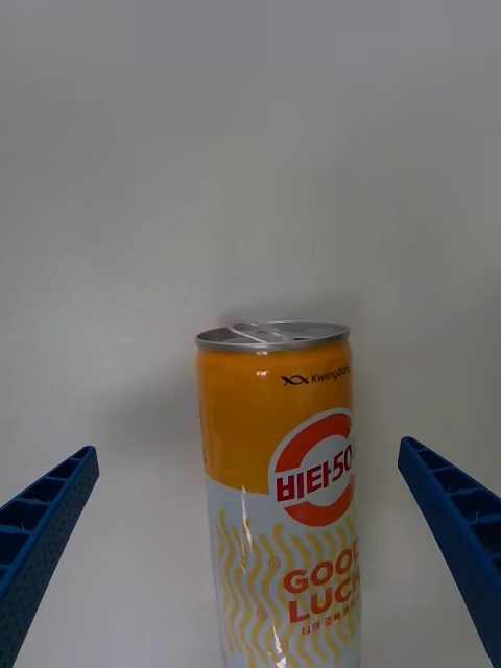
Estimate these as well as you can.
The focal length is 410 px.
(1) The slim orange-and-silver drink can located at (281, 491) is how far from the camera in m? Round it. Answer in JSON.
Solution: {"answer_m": 0.12}
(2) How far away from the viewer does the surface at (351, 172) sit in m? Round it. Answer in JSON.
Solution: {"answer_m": 0.16}
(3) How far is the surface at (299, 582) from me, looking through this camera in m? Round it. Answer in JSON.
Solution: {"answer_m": 0.13}
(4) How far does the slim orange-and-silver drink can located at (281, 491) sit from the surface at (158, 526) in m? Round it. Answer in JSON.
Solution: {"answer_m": 0.08}
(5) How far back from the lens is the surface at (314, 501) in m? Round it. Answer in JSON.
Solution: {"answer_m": 0.12}
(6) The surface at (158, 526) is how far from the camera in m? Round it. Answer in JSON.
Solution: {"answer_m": 0.18}
